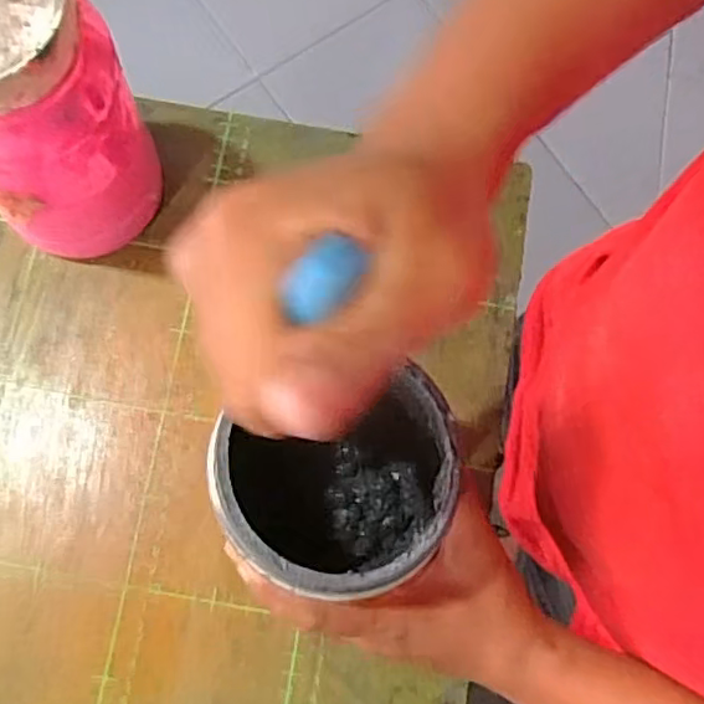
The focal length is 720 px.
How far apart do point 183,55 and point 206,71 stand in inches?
2.86

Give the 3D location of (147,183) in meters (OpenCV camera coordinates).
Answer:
(-0.119, -0.097, 0.419)

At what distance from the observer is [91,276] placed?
0.444 m

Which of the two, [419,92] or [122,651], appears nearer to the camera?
[419,92]

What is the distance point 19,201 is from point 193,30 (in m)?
1.542

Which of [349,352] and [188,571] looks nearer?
[349,352]

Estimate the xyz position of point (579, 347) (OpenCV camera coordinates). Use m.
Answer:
(0.119, -0.002, 0.386)

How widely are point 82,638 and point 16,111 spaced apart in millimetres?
275

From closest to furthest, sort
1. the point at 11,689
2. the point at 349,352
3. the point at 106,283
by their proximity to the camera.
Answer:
the point at 349,352, the point at 11,689, the point at 106,283

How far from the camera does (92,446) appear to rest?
16.53 inches

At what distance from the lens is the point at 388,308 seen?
159 mm

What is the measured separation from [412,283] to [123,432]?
0.309 metres

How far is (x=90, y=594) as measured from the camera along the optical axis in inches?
15.62

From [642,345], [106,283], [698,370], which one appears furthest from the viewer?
[106,283]

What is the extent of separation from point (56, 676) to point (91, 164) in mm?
275

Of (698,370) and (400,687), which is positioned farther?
(400,687)

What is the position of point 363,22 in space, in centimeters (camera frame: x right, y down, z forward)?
(2.2, -69.2, 156.5)

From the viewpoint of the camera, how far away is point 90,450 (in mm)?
419

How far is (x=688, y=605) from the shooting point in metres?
0.306

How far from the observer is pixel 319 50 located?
156.1 centimetres

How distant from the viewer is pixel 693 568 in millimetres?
299

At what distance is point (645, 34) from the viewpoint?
284mm

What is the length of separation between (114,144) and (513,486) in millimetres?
363
